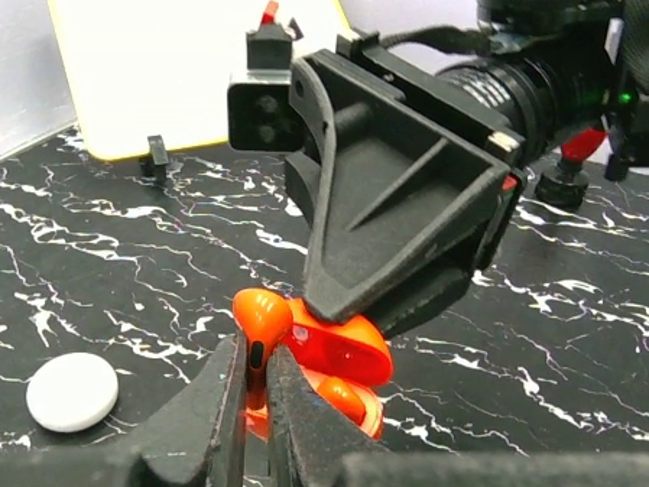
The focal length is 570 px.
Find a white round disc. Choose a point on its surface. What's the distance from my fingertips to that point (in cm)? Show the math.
Where the fingertips would meet: pixel (255, 359), depth ≈ 14.9 cm
White round disc: pixel (72, 392), depth ≈ 31.2 cm
Ahead = object depth - fingertip depth = 31.2 - 14.9 = 16.3 cm
Right of the fingertips ≈ -10.3 cm
Down from the fingertips ≈ 3.9 cm
Straight-line distance = sqrt(ahead^2 + right^2 + down^2) = sqrt(16.3^2 + (-10.3)^2 + 3.9^2) = 19.7 cm
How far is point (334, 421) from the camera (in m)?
0.09
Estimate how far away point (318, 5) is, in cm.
60.7
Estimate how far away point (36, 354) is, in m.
0.36
